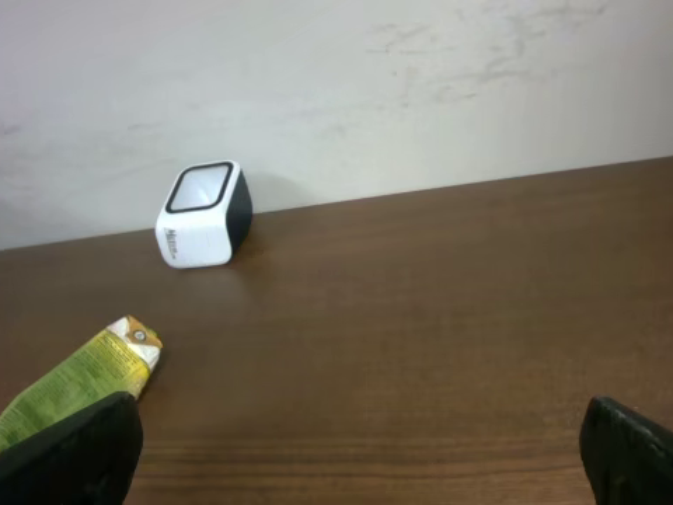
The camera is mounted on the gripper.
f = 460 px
### In this picture, how far from the camera is the spot at 631,41?
50.1 centimetres.

### The spot at 555,438 closer than 63 centimetres to the lens?
Yes.

### camera distance: the spot at 658,272 less than the spot at 86,146?
Yes.

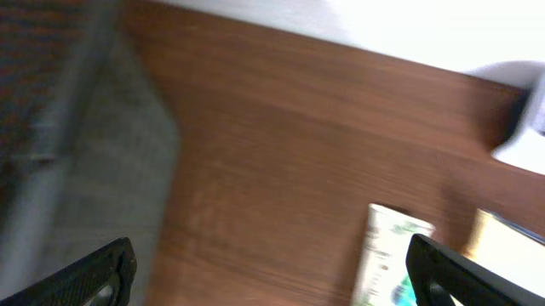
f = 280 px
### In this picture, how far from the camera is the spot at 504,274?
37.8 centimetres.

### The spot at 324,46 closer than 39 centimetres to the lens?
No.

### camera distance: the spot at 499,133 less than the spot at 102,291?
No.

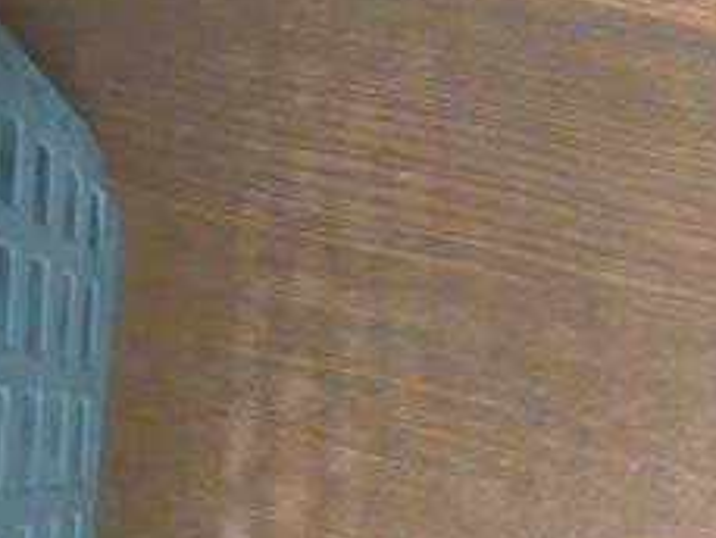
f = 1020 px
### In this picture, how far from the camera is the spot at 489,182?
37.2 centimetres.

### The spot at 67,464 closer than 67 centimetres to the lens?
Yes.

### camera distance: the spot at 561,273 less than the spot at 42,295?
No.

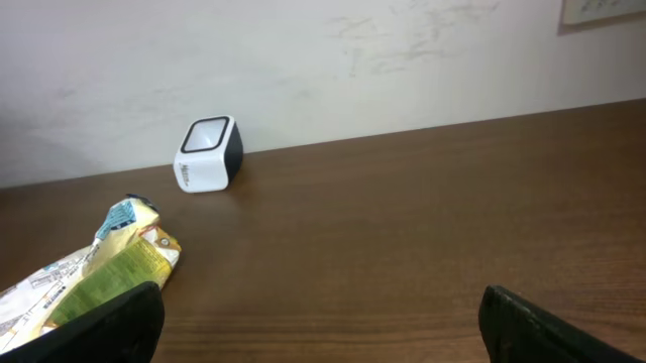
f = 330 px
### In this picture, how far from the camera is the spot at 176,31?
55.5 centimetres.

### The spot at 144,73 closer than 30 centimetres to the lens?
No.

### camera distance: the spot at 486,331 less than the spot at 561,200?
Yes.

